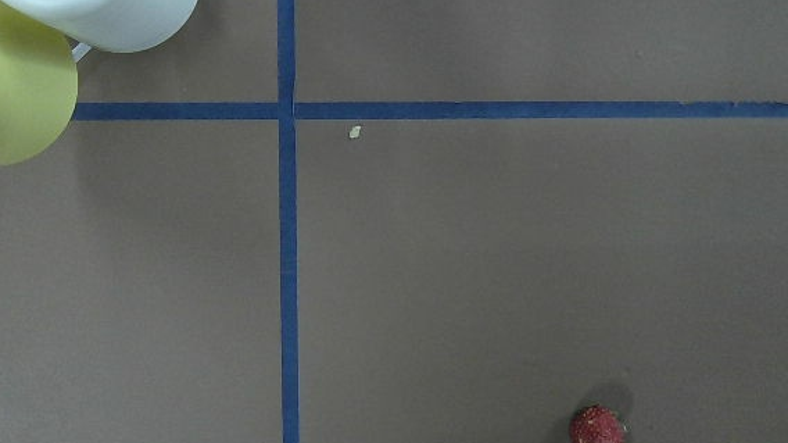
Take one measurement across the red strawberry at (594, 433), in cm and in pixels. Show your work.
Physical size ≈ 3.0 cm
Edges: (569, 433), (623, 433)
Apparent size = 623 − 569 = 54 px
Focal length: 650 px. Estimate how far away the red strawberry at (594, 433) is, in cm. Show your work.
Depth = focal length × physical size / apparent size = 650 × 3.0 / 54 = 36.1 cm
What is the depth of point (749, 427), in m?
0.403
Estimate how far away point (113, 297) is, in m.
0.368
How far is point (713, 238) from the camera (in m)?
0.390
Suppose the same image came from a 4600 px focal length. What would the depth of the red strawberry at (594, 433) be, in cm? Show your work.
Depth = focal length × physical size / apparent size = 4600 × 3.0 / 54 = 255.6 cm
